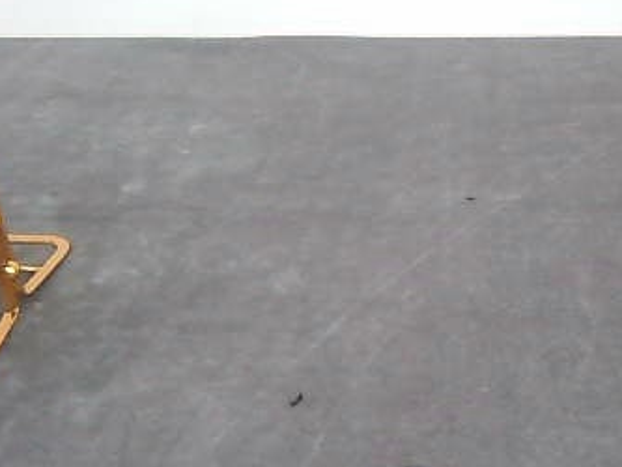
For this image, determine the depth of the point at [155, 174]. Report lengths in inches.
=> 19 in.
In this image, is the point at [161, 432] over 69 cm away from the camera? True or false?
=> False.
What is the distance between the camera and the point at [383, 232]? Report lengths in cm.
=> 42 cm.
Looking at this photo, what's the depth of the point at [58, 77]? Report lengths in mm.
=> 644 mm.
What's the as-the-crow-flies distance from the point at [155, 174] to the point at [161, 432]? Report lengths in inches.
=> 9 in.
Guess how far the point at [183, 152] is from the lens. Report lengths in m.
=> 0.52 m.
